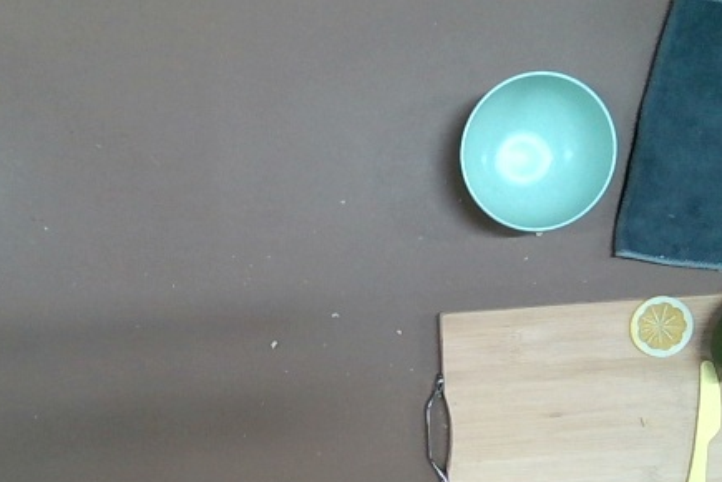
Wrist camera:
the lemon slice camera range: 0.603 m
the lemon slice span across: 0.058 m
